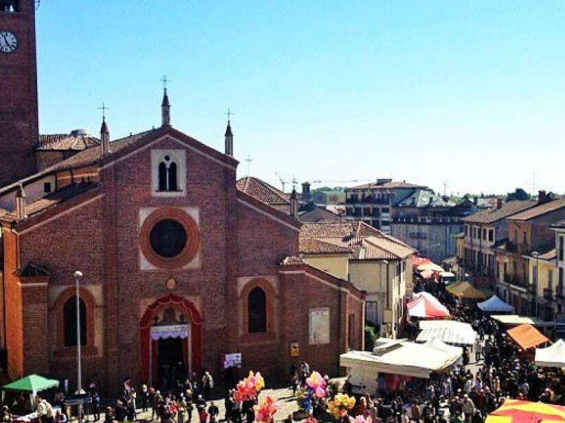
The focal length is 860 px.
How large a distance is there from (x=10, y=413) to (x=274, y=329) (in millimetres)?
13204

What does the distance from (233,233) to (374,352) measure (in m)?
8.54

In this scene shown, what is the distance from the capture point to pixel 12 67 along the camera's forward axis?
49582 millimetres

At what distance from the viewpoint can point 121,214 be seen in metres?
36.9

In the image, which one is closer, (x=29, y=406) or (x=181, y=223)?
(x=29, y=406)

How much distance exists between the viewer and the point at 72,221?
36.2 m

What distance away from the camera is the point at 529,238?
199ft

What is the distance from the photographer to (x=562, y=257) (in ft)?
175

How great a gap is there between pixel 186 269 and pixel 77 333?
585cm

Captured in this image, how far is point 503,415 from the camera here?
79.9 ft

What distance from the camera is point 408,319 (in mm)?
55617

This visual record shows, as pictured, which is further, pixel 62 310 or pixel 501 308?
pixel 501 308

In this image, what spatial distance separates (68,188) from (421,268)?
39475mm

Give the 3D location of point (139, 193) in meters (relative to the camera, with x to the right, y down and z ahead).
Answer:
(-6.26, -0.77, 37.30)

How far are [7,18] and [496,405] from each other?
3500cm

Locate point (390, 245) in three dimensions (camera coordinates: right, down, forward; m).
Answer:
(7.51, 2.40, 59.73)

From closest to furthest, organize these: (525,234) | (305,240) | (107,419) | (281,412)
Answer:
(107,419) → (281,412) → (305,240) → (525,234)

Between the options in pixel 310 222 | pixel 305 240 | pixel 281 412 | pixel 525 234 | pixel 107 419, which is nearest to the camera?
pixel 107 419

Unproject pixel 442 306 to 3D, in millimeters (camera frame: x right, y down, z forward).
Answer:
(9412, 5622, 50320)

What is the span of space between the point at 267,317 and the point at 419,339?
7.23 m

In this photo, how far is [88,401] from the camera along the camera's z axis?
31.9 metres

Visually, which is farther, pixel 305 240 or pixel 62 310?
pixel 305 240

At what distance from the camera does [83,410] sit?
31.2 meters
